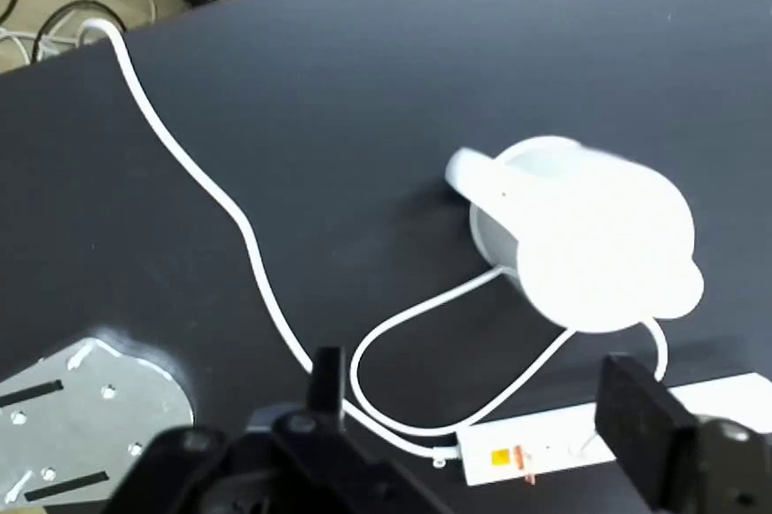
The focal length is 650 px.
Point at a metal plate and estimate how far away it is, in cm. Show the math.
Location: (56, 430)
Endpoints: (27, 369), (95, 499)
Apparent size = √((95 - 27)² + (499 - 369)²) = 147 px
Actual size ≈ 16.1 cm
Depth = focal length · actual size / apparent size = 650 · 16.1 / 147 = 71.2 cm
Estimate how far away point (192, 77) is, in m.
0.583
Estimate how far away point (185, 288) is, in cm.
64.7
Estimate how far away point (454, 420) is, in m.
0.698
